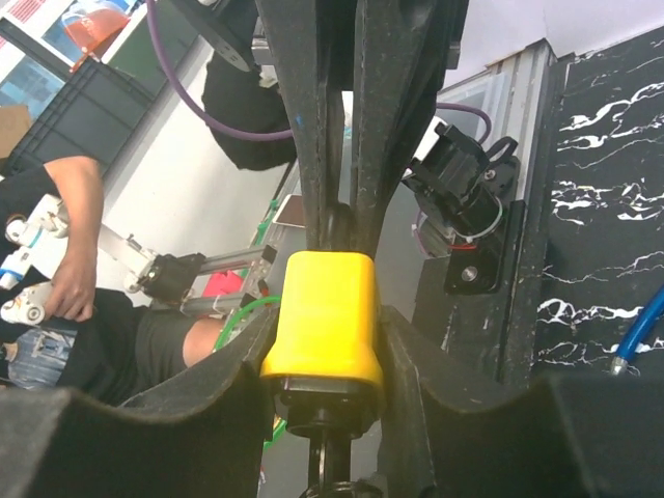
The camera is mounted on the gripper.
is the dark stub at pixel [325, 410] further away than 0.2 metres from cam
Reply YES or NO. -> NO
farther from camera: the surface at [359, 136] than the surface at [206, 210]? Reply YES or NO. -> NO
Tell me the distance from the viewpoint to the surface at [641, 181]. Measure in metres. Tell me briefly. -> Its depth is about 0.450 metres.
